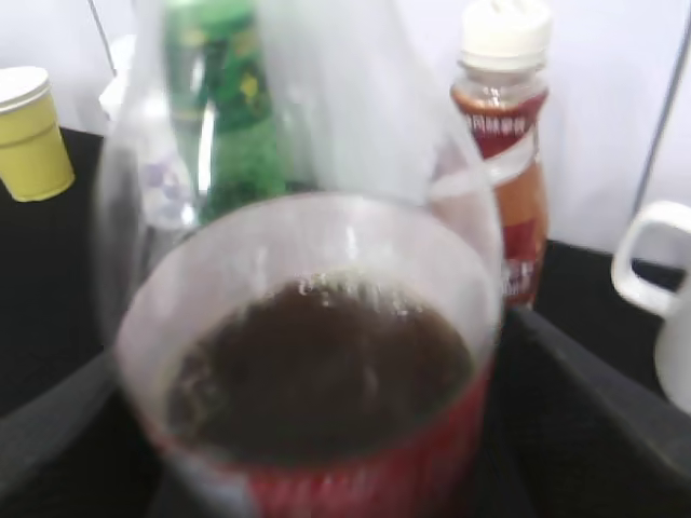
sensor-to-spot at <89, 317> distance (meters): 0.345
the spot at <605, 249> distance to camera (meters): 0.352
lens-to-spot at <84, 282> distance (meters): 0.374
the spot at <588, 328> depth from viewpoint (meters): 0.295
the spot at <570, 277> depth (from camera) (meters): 0.328
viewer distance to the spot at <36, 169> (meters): 0.455
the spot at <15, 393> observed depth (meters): 0.305
